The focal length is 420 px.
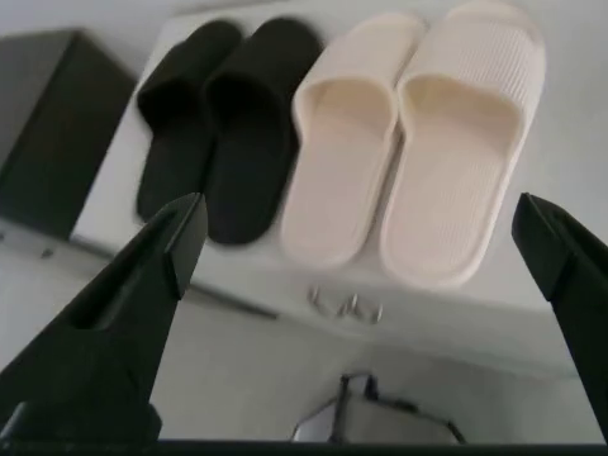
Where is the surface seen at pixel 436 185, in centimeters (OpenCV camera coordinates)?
(10.5, -3.4, 32.1)

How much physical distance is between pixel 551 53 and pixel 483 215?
0.560 ft

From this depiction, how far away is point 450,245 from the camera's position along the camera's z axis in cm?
30.9

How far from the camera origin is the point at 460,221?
0.308 m

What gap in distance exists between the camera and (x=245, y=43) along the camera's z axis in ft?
1.344

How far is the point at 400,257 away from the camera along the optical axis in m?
0.325

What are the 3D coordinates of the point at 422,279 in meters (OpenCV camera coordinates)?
(0.092, 0.040, 0.314)

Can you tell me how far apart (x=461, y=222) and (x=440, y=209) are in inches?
0.76

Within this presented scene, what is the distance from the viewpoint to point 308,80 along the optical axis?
34.5 centimetres

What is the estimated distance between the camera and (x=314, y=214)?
0.367 metres

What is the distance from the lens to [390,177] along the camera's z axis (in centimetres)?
35.4

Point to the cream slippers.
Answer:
(419, 138)

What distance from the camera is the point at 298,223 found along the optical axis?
0.373 meters
